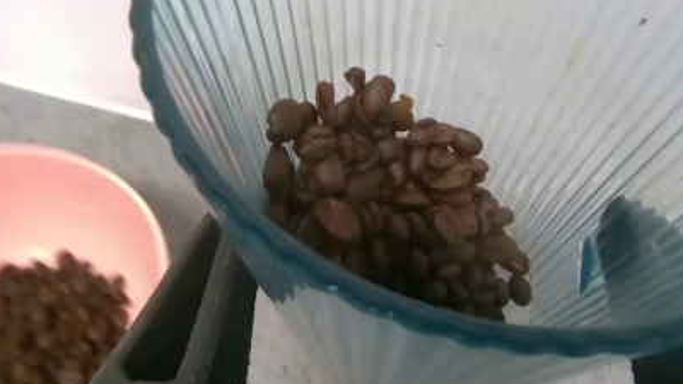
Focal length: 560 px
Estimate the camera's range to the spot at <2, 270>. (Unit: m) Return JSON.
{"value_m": 0.278}
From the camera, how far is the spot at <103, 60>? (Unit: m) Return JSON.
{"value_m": 0.355}
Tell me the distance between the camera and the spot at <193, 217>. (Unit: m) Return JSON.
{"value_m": 0.335}
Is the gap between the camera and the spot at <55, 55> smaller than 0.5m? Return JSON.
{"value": true}
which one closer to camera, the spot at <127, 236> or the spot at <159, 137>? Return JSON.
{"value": "spot at <127, 236>"}
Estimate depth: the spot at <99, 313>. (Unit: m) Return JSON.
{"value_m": 0.273}
